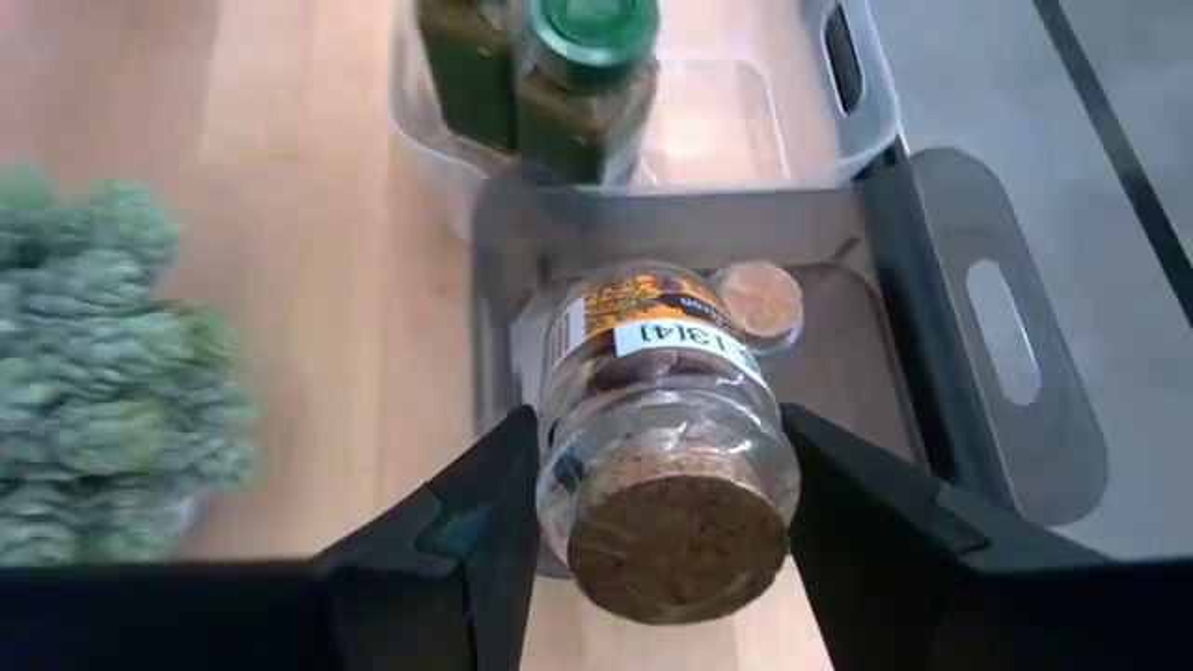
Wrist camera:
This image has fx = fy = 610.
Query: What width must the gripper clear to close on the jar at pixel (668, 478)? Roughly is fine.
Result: Approximately 0.04 metres.
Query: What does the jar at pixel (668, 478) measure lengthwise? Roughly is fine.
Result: Looks like 0.06 metres.
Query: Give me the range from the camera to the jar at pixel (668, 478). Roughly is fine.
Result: Around 0.08 metres.
